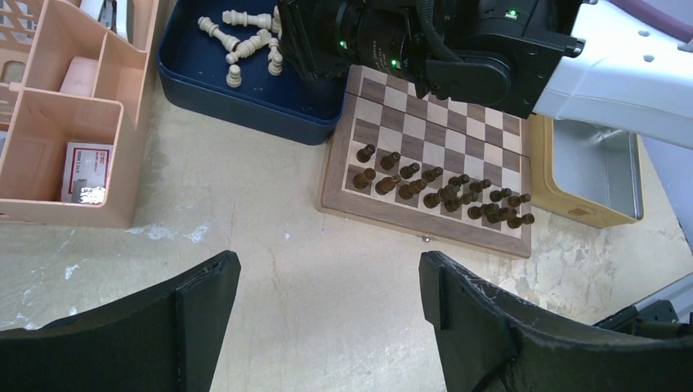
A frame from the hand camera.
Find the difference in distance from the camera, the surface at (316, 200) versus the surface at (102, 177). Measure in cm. Close to 8.2cm.
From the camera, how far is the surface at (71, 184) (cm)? Somewhere near 30.1cm.
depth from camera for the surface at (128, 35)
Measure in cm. I'd estimate 32.5cm.
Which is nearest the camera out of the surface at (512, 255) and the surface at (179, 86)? The surface at (179, 86).
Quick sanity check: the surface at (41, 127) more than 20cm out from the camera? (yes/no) yes
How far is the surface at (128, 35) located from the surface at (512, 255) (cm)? Roughly 49.3cm in a straight line.
